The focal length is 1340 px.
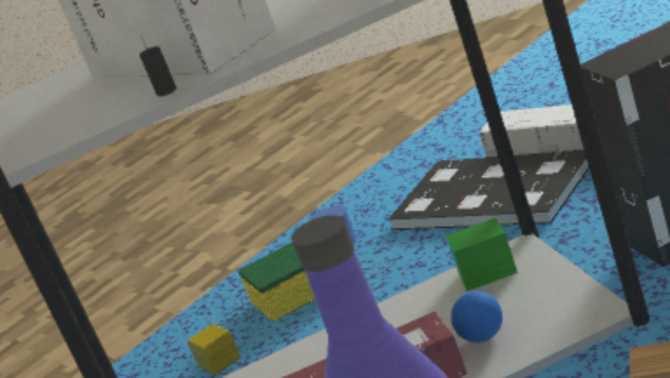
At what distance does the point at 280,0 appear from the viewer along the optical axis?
103.7 centimetres

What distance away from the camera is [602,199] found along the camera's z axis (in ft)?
3.381

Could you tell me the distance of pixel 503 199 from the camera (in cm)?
132.6

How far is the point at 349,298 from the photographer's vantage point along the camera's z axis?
71.1 cm

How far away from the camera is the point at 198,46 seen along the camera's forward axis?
92.2cm

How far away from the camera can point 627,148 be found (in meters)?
1.106

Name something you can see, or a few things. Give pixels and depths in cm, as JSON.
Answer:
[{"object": "ball", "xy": [477, 317], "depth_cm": 108.9}, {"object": "block", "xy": [482, 253], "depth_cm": 118.5}, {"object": "book", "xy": [485, 192], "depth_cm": 135.3}]

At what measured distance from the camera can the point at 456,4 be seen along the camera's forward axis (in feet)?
3.812

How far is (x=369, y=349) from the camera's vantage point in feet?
2.362
